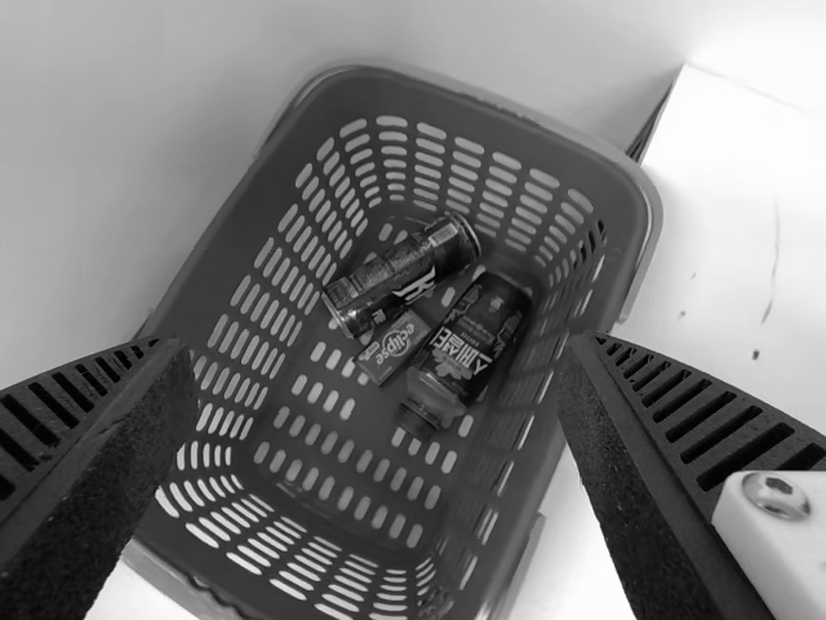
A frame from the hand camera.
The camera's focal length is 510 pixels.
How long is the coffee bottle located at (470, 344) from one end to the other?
roughly 159 mm

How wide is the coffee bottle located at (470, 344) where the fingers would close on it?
roughly 61 mm

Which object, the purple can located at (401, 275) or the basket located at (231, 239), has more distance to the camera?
the purple can

